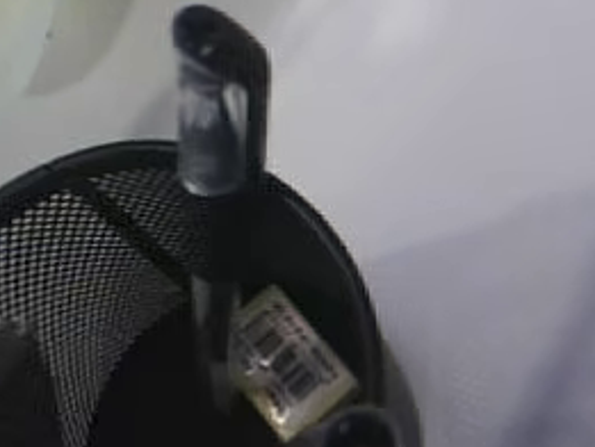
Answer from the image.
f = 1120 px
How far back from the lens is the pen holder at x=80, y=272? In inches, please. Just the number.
9.1
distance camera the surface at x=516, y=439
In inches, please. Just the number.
10.4
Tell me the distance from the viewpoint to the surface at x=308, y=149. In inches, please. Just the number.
11.7
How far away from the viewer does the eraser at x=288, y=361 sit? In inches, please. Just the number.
10.5
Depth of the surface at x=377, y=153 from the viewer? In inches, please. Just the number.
11.5
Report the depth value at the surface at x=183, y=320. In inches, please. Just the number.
11.1
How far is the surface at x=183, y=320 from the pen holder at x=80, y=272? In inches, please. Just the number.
2.1
